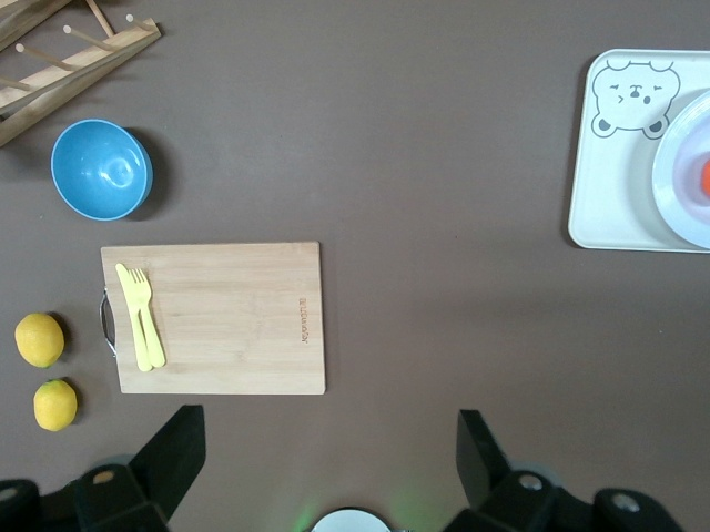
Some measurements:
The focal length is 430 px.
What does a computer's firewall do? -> Blocks unwanted network traffic
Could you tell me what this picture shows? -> Two dark gripper arms reach in over a grey table holding a cutting board with a yellow knife and fork, a blue bowl, two lemons, a wooden rack and a white tray with a plate on it.
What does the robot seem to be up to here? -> It looks ready to handle kitchen items laid out on a table, though nothing is being gripped yet.
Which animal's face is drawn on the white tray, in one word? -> Bear
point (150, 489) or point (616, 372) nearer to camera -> point (150, 489)
